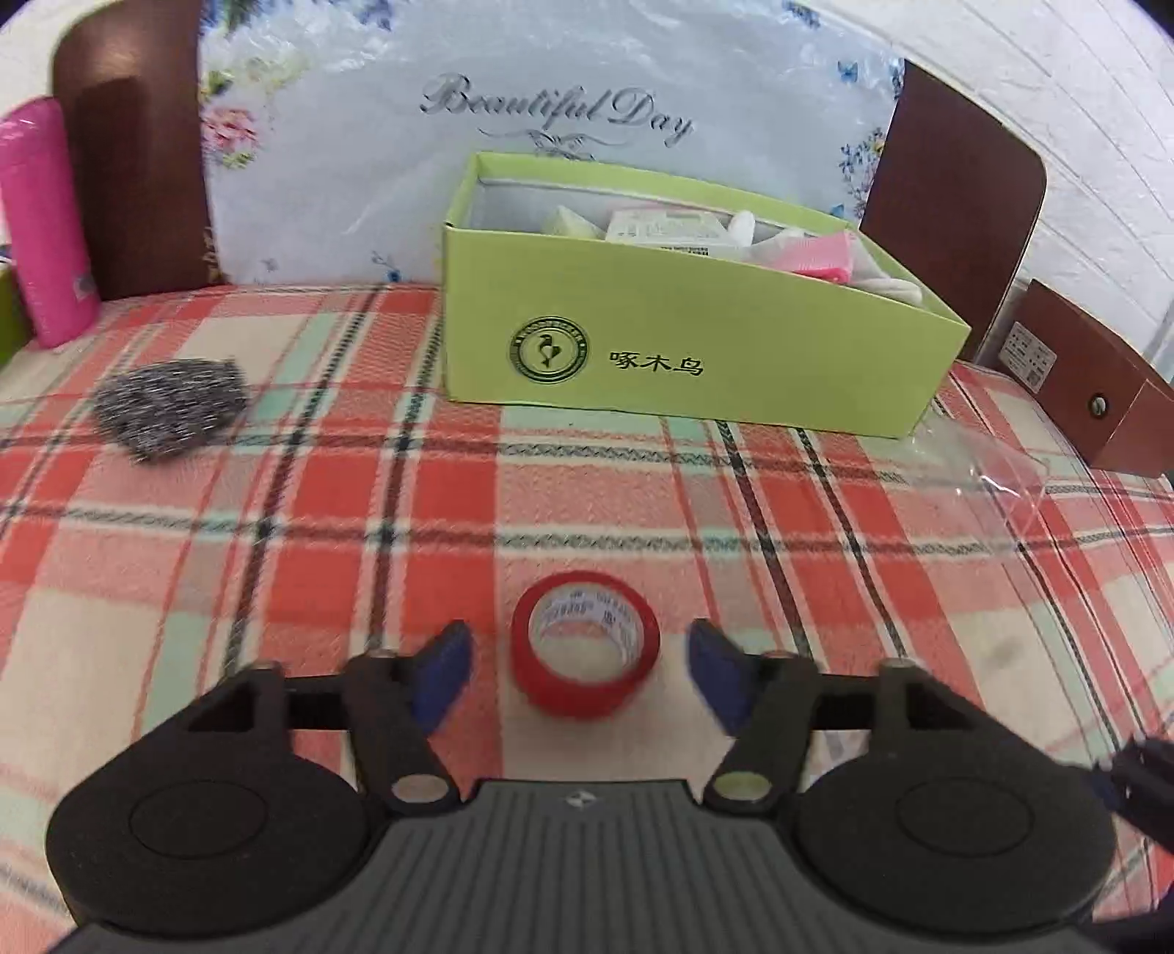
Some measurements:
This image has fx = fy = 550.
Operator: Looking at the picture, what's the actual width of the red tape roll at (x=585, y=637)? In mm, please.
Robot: Roughly 46 mm
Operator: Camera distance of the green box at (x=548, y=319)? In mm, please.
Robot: Roughly 224 mm
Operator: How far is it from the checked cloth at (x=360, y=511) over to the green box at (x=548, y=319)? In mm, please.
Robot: Roughly 111 mm
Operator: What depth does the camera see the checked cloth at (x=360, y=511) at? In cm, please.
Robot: Roughly 20.2 cm
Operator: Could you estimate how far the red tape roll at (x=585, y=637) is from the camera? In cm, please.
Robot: Roughly 18.3 cm
